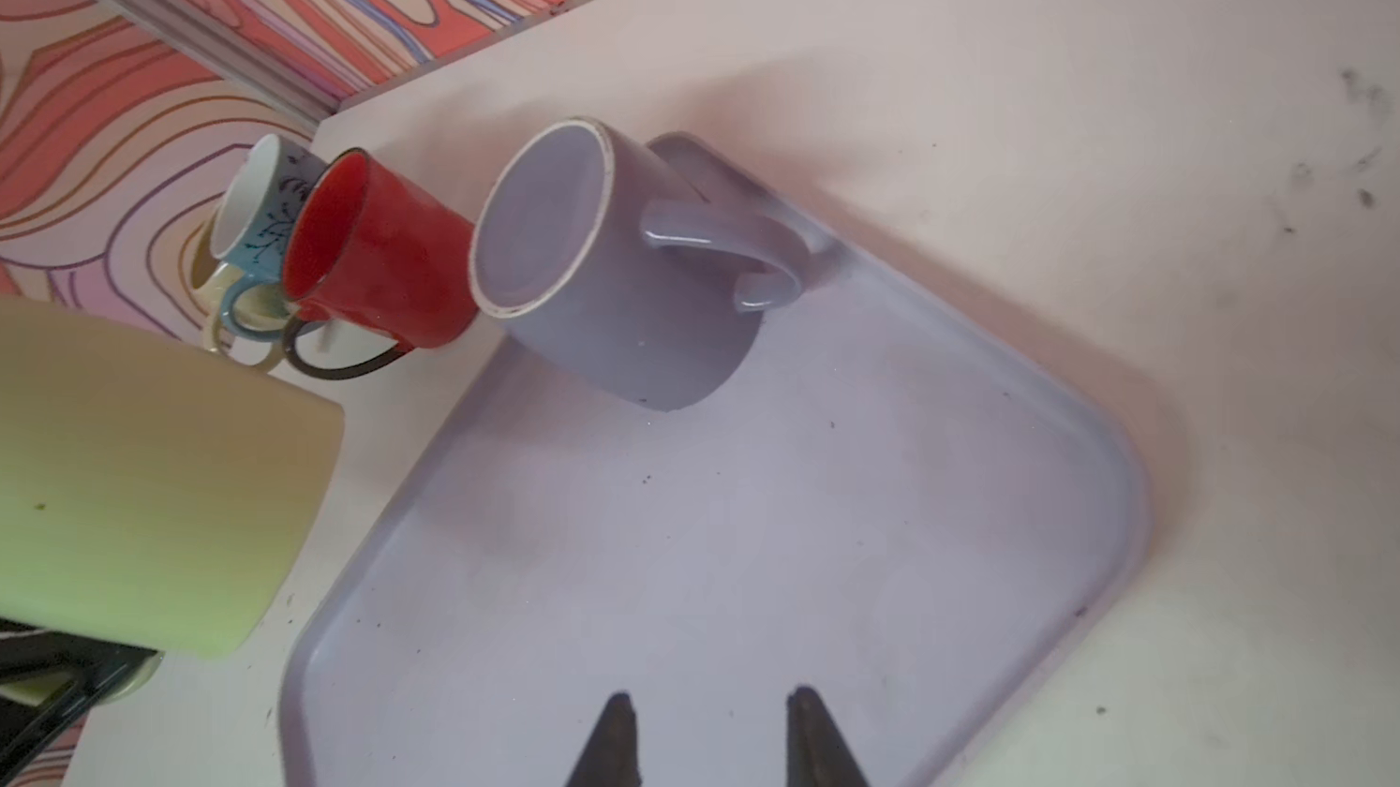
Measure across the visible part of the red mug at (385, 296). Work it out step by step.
True span ≈ 11.1 cm
Endpoints: (292, 234), (451, 340)
Span in pixels = √((451 − 292)² + (340 − 234)²) = 191 px
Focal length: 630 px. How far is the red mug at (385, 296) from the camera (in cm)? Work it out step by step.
Depth = focal length × true span / span in pixels = 630 × 11.1 / 191 = 36.6 cm
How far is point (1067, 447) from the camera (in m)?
0.181
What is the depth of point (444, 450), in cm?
35.9
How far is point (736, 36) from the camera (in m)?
0.329
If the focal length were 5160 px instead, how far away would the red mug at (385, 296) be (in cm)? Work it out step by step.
Depth = focal length × true span / span in pixels = 5160 × 11.1 / 191 = 299.9 cm
